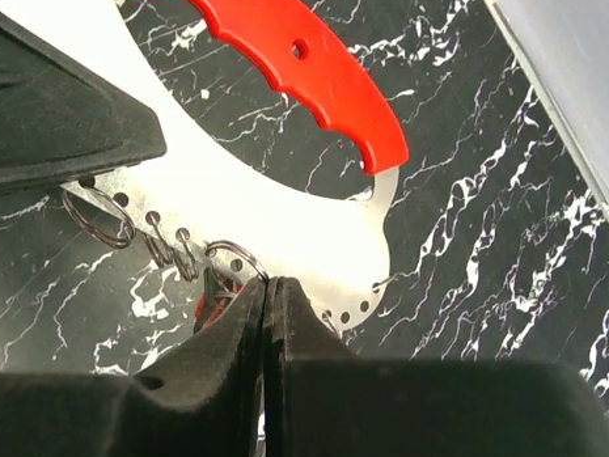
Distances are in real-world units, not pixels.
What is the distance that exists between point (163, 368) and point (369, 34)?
1.227ft

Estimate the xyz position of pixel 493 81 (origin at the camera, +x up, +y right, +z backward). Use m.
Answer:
(0.134, 0.172, -0.470)

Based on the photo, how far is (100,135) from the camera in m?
0.123

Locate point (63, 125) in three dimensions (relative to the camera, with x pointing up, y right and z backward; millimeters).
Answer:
(24, -56, -119)

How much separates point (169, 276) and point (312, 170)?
13.0 cm

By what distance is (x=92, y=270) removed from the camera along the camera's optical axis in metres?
0.319

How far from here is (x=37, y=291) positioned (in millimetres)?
305

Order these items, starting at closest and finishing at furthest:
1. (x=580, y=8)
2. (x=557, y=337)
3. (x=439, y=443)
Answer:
(x=439, y=443), (x=580, y=8), (x=557, y=337)

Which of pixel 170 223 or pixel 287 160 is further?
pixel 287 160

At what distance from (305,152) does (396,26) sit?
132mm

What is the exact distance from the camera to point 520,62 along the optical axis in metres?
0.486

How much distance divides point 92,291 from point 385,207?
0.701ft

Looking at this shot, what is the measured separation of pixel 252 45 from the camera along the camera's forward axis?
0.503 ft

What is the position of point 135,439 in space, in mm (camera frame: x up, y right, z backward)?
(-17, -14, -41)

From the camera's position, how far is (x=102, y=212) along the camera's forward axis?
0.318m

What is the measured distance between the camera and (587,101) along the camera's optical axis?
50.9cm

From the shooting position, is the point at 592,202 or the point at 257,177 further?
the point at 592,202

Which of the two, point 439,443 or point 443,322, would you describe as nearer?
point 439,443

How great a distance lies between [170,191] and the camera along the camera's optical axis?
143 millimetres

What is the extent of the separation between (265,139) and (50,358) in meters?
0.200

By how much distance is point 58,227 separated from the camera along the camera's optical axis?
0.308 metres

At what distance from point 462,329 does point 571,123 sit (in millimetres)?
240

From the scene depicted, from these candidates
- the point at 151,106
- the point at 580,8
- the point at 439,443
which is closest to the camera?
the point at 439,443
